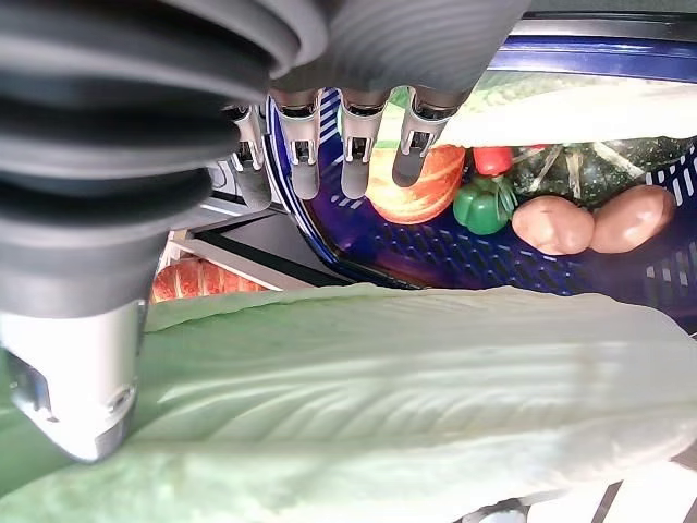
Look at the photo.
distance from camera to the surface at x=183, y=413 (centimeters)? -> 9.7
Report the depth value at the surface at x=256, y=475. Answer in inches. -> 3.7
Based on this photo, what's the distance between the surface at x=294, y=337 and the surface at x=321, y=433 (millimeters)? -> 33
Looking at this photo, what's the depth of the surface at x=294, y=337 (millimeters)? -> 119
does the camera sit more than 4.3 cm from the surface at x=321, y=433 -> yes
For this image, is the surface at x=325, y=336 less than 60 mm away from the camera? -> no
